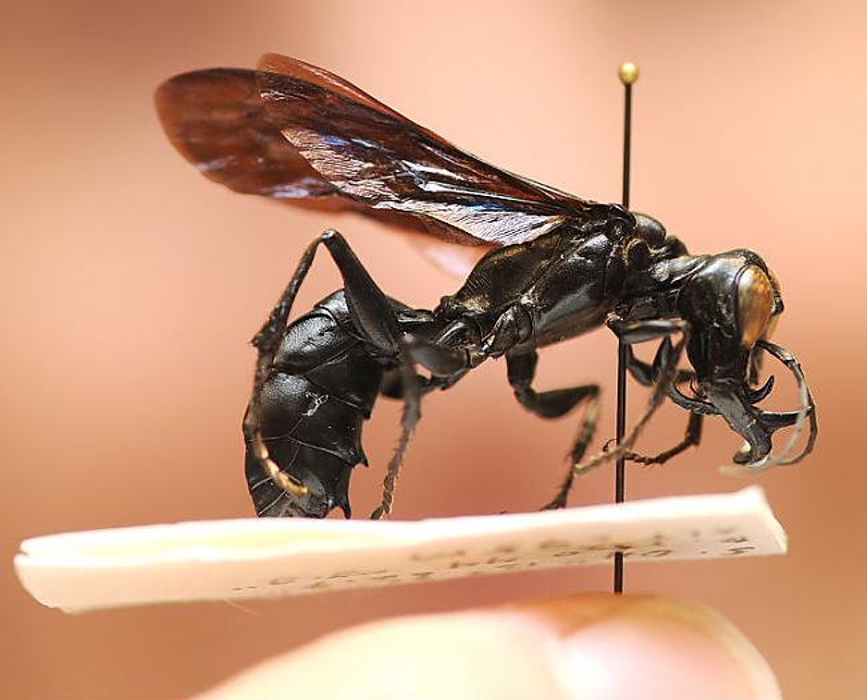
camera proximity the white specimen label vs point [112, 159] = the white specimen label
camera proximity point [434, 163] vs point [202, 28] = point [434, 163]
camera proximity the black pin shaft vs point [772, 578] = the black pin shaft
